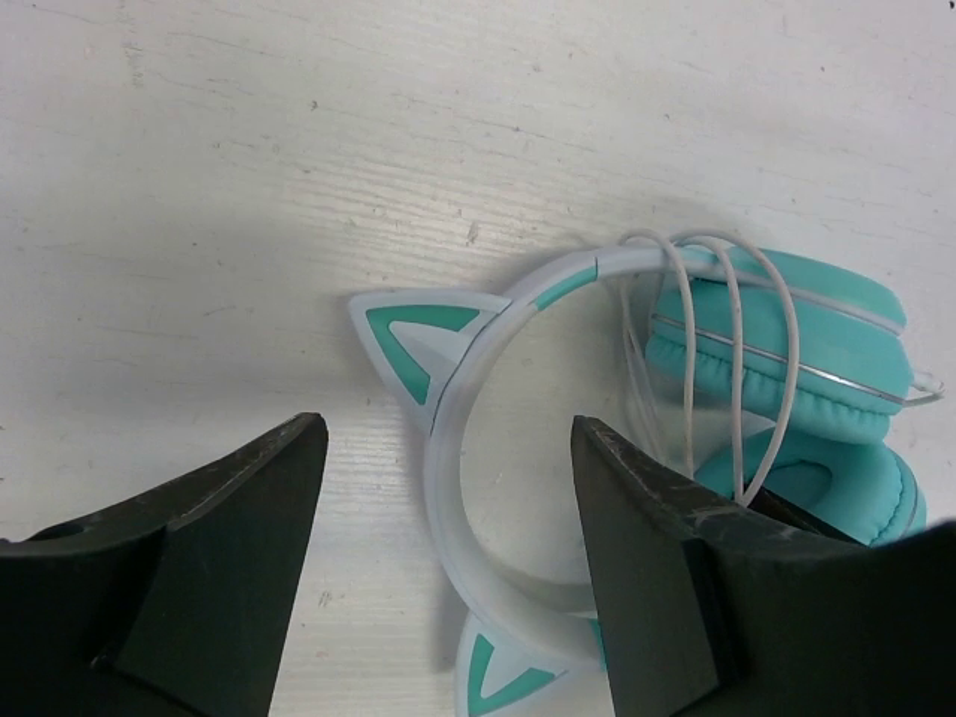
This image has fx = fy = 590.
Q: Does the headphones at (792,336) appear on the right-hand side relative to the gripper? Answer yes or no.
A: Yes.
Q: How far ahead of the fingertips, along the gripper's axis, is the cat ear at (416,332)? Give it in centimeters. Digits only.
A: 5.0
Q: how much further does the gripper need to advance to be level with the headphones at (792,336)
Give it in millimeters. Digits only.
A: 38
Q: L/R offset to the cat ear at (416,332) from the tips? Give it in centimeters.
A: left by 1.2
